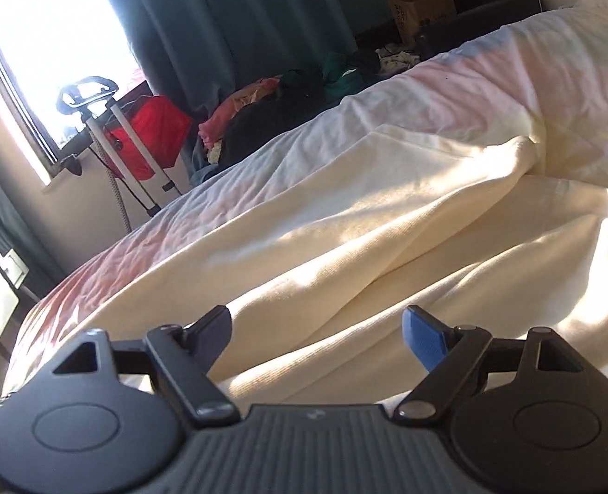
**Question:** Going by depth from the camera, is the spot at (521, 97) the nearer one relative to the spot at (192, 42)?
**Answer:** Yes.

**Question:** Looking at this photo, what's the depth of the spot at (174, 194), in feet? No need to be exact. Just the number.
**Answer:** 4

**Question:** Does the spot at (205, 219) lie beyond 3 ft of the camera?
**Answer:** No.

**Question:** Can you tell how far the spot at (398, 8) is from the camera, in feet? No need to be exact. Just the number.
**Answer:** 4

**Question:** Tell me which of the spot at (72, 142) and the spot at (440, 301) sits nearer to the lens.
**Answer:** spot at (440, 301)

